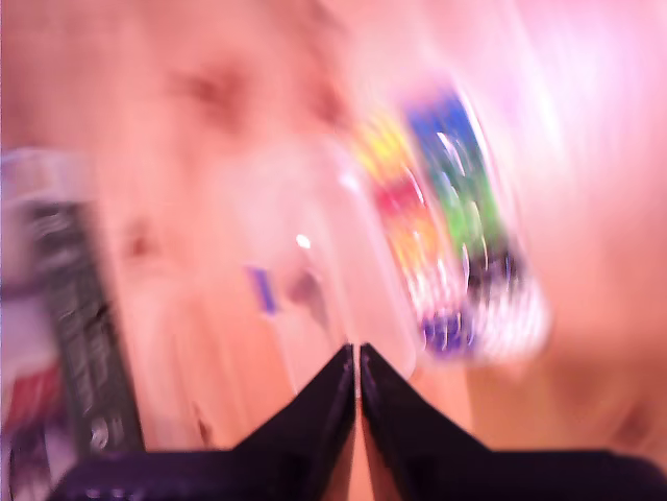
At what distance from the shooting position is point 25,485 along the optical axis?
0.297 metres

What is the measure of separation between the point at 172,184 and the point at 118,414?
0.578 feet

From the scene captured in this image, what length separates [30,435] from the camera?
1.024 ft

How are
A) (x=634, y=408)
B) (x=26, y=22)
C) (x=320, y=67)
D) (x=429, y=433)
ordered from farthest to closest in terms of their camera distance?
(x=26, y=22) > (x=320, y=67) > (x=634, y=408) > (x=429, y=433)

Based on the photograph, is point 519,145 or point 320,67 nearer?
point 519,145

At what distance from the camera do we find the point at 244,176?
0.946 ft

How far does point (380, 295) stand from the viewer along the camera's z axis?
0.255 meters

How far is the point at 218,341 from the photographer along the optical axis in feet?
1.031

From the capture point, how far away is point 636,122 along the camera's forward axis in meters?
0.193

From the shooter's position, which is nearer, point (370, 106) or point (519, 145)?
point (519, 145)

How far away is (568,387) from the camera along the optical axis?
0.217 m

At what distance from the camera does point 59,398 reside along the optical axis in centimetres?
32.2

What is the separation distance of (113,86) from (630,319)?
34.1 centimetres

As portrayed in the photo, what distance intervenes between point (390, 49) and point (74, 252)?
0.886 ft

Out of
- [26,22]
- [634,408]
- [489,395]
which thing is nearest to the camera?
[634,408]

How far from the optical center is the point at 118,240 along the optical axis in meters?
0.347

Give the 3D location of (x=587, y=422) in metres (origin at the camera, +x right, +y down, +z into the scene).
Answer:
(0.112, 0.075, 0.215)

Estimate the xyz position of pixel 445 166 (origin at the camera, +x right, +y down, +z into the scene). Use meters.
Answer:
(0.049, -0.042, 0.221)

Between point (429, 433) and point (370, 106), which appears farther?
point (370, 106)

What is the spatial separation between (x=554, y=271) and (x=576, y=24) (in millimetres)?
105

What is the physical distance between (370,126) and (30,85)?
0.982 feet

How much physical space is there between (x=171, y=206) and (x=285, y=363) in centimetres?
13.1

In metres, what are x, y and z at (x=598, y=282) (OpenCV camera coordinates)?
(0.112, 0.011, 0.207)
